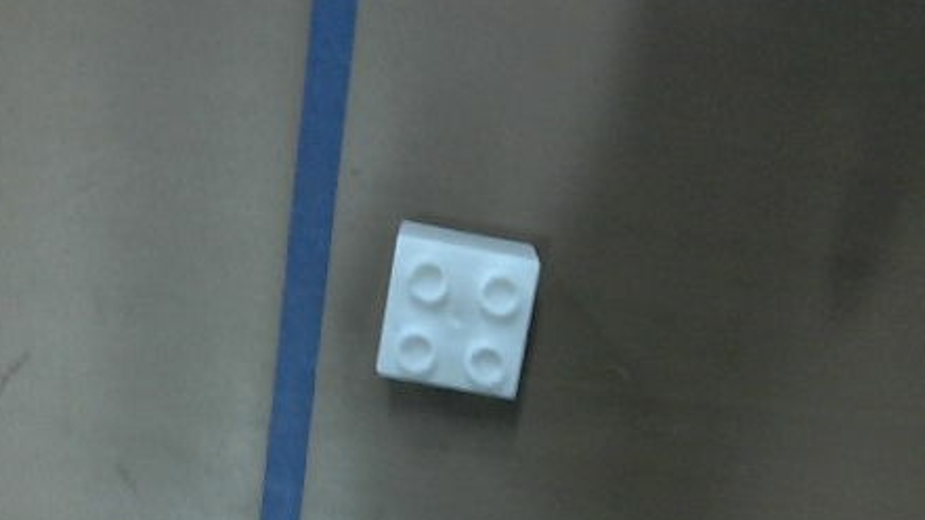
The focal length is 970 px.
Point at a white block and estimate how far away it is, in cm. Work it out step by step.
Location: (460, 288)
Edges: (444, 385), (472, 233)
Apparent span = sqrt((472 - 444)**2 + (385 - 233)**2) = 155 px
Real span ~ 3.4 cm
Distance from the camera = focal length * real span / apparent span = 970 * 3.4 / 155 = 21.3 cm
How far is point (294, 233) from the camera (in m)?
0.213
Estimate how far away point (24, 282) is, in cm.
21.6
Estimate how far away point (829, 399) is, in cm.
22.4
